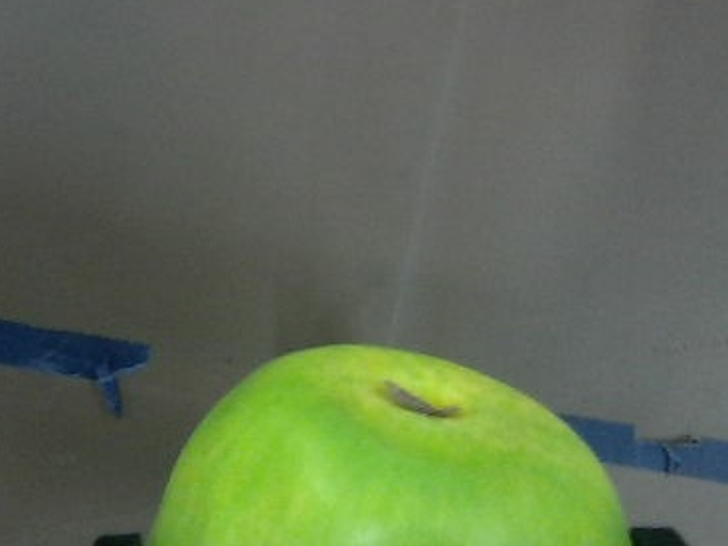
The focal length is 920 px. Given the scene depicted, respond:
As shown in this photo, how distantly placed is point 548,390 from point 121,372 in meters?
0.095

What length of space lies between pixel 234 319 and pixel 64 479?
53 mm

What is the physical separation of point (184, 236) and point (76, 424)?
4.8cm

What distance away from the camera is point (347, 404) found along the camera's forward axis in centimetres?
14.7

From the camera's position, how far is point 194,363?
19.9cm

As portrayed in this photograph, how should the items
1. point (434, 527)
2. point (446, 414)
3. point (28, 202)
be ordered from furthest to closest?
point (28, 202)
point (446, 414)
point (434, 527)

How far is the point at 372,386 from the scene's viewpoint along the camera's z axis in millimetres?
154

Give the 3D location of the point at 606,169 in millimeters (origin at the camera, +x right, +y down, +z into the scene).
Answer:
(52, -22, 199)

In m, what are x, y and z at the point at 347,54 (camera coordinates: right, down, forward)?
(-0.003, -0.045, 0.188)

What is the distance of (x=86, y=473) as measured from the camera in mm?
202

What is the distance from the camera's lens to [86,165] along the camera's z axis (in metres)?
0.188

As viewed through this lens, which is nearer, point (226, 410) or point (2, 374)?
point (226, 410)

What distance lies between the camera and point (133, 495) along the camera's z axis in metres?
0.204

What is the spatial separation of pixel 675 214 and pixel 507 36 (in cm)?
5.4

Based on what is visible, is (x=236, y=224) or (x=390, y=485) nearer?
(x=390, y=485)

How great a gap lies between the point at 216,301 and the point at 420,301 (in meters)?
0.044

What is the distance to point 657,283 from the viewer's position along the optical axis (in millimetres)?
206

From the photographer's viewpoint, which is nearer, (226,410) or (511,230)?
(226,410)

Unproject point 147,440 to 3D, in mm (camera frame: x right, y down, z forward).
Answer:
(-48, 37, 202)

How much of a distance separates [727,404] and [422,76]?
0.102 metres

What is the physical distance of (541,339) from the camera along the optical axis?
0.206m

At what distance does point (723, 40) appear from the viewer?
0.643ft

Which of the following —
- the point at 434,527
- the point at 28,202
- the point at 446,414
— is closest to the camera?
the point at 434,527
